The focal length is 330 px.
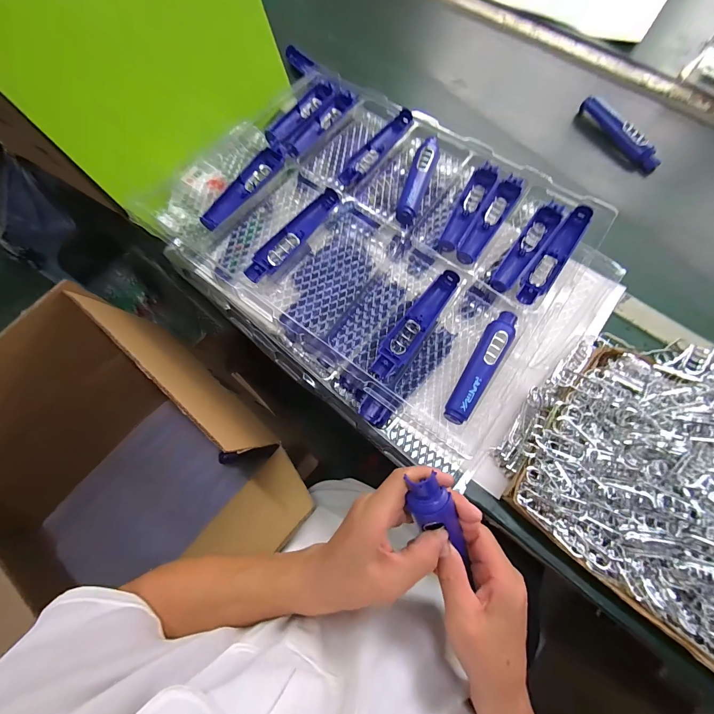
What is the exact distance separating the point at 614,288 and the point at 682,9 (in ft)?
2.28

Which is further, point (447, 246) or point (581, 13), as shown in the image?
point (581, 13)

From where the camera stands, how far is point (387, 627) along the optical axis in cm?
29.3

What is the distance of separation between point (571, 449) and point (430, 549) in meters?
0.23

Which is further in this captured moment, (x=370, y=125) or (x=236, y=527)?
(x=370, y=125)

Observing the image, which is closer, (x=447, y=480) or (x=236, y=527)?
(x=447, y=480)

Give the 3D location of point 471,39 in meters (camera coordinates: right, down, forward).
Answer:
(0.243, -0.670, 0.693)

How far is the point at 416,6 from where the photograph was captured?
2.265ft

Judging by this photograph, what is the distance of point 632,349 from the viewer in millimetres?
457

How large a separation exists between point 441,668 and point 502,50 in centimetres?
102.3

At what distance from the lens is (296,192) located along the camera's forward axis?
49.4 centimetres

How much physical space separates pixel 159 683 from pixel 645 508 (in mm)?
461

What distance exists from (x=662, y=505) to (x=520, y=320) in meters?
0.26

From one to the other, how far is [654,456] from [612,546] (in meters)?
0.11

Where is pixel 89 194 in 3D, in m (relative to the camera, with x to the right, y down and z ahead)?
(-0.451, -0.274, 0.553)

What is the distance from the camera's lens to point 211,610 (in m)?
0.31

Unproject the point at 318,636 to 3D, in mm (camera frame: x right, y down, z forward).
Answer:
(-33, 244, 286)

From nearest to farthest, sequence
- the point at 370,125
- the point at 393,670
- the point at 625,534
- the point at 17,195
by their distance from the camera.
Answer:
1. the point at 393,670
2. the point at 625,534
3. the point at 370,125
4. the point at 17,195

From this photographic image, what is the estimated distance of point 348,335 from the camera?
44.2 centimetres

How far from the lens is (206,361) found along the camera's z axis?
79.6 centimetres

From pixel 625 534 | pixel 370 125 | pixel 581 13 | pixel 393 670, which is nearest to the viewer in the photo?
pixel 393 670

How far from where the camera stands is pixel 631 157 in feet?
1.85

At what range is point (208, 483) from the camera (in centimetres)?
77.1
